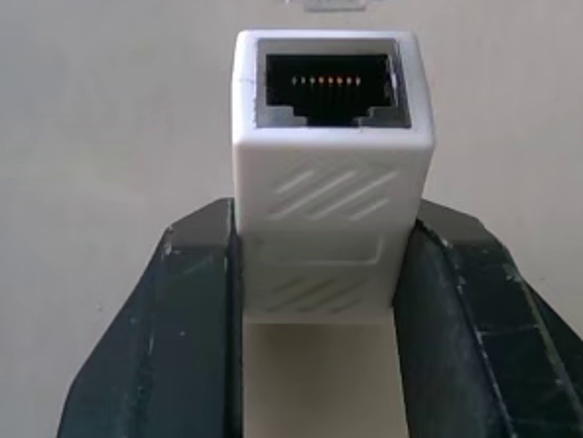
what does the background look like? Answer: a plain, light grayish surface
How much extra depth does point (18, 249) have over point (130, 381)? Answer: 4.5 cm.
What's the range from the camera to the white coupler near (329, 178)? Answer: 8.3 cm.
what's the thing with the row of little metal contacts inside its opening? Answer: it's a white plastic ethernet coupler with a network jack in its end.
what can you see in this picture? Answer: there's a white network coupler held between two dark gripper fingers, with a bit of something pale at the top edge.
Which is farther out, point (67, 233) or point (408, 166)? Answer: Point (67, 233).
